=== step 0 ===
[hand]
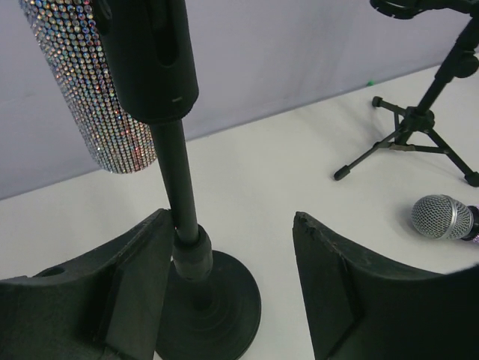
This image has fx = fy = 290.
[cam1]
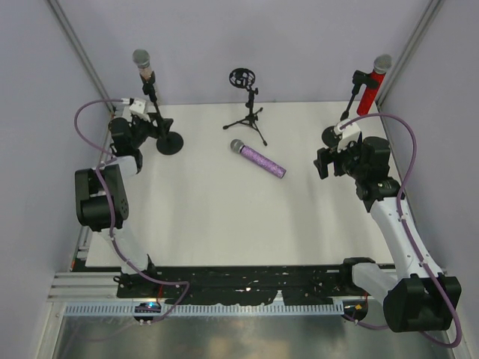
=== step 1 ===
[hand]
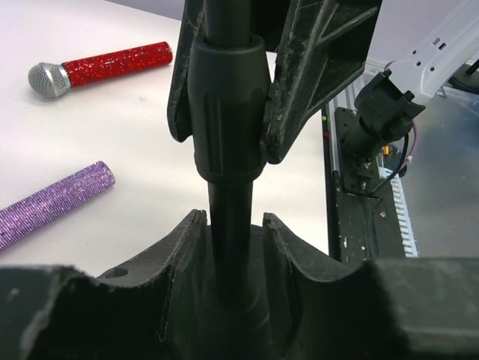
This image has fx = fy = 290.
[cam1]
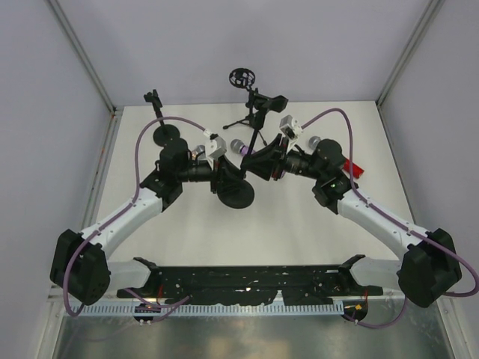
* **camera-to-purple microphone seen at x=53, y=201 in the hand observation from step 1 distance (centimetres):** 34.1
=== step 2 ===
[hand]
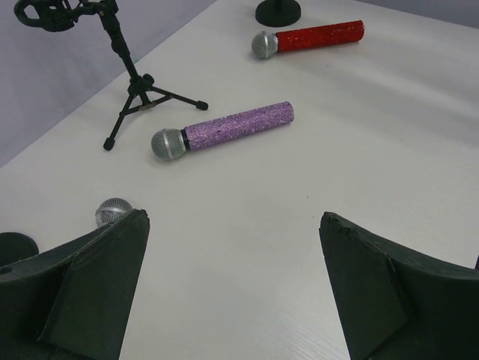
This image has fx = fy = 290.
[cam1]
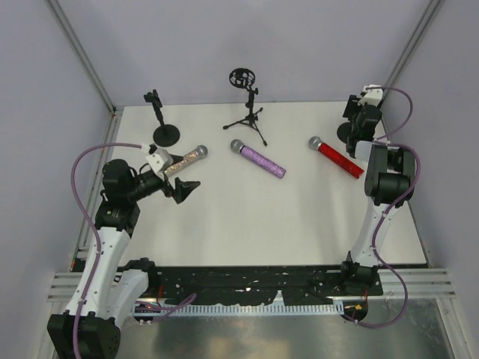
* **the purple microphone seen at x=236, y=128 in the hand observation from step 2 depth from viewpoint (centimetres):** 47.7
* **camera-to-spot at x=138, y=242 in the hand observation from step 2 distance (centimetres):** 13.4
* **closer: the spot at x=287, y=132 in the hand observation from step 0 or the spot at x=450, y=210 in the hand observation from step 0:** spot at x=450, y=210 in the hand observation from step 0
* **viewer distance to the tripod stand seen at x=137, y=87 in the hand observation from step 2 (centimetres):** 50.2
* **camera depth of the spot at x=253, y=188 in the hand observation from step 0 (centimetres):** 37.1
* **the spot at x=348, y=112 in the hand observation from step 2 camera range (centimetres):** 51.4
